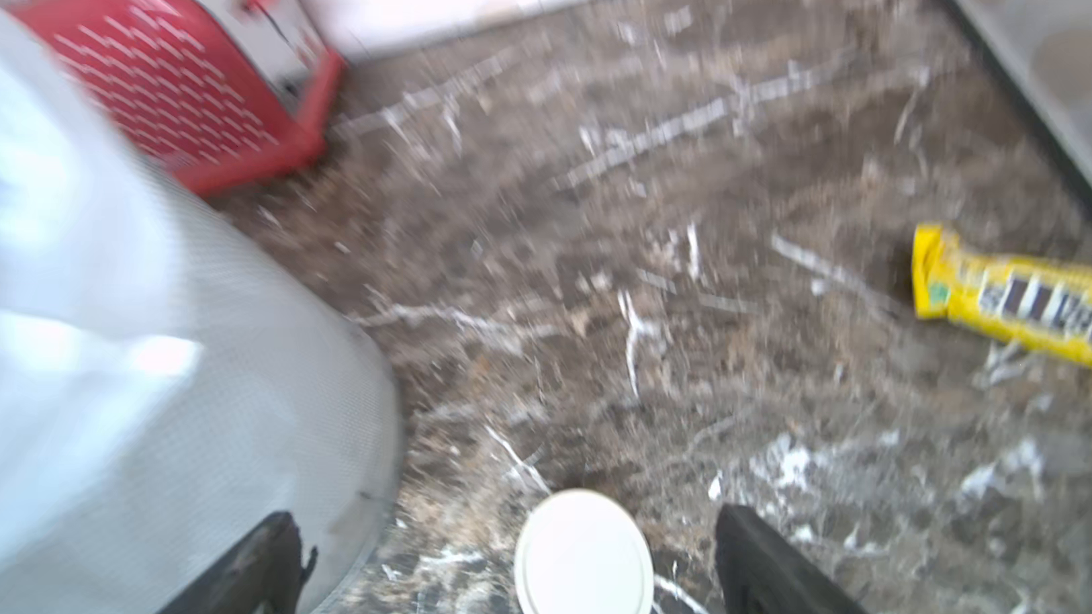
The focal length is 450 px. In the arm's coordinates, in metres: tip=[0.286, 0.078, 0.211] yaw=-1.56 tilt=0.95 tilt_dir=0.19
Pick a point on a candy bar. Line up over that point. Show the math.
Candy bar: at (1038, 317)
Spot straight below the gripper: (592, 525)
Offset right in the picture: about 0.256 m
Offset up in the picture: about 0.098 m
Picture right, in the arm's axes = (cos(yaw), sin(yaw)) = (cos(-1.56), sin(-1.56)) = (0.011, -1.000)
Picture up, in the arm's axes = (-sin(yaw), cos(yaw)) = (1.000, 0.011)
Move = offset right * picture right + offset up * picture up = 0.256 * (0.011, -1.000) + 0.098 * (1.000, 0.011) = (0.101, -0.255) m
Target = tip + move = (0.286, 0.078) + (0.101, -0.255) = (0.387, -0.177) m
Distance to move = sqrt(0.101^2 + (-0.255)^2) = 0.274 m
Lined up already (within 0.02 m)? 0.274 >= 0.02, so no
